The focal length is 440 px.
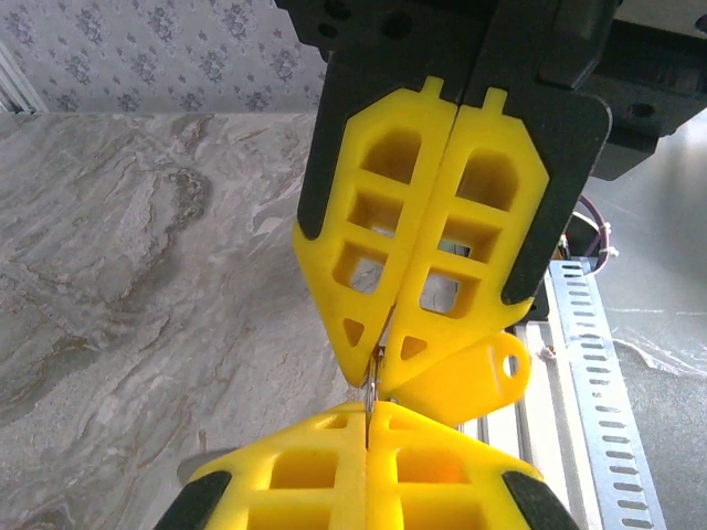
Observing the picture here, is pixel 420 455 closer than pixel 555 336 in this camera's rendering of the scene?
Yes

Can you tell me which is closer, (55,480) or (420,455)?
(420,455)

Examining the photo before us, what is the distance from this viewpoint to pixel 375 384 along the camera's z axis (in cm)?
9.5

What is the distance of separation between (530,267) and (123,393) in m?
0.381

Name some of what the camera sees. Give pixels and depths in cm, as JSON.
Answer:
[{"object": "slotted rail", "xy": [597, 364], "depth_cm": 35.4}, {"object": "keys", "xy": [473, 381], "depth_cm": 10.8}]

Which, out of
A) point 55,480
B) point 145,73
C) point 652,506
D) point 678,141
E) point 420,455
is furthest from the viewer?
point 145,73

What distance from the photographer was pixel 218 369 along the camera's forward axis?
0.373m

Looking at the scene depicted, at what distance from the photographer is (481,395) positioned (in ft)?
0.357

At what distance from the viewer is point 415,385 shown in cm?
10.6

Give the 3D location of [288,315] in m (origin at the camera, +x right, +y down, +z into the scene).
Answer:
(-0.065, 0.046, 0.404)

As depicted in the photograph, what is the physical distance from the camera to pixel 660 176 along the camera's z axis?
0.493 metres

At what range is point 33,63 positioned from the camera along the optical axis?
0.704 meters

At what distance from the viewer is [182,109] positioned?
74.1cm

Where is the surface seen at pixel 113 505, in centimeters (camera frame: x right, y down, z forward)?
(-17.7, 17.2, 30.9)

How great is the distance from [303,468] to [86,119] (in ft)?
2.492

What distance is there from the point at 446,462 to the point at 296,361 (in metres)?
0.315

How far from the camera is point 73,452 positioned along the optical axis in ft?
1.099

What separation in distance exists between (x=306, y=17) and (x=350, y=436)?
94 millimetres
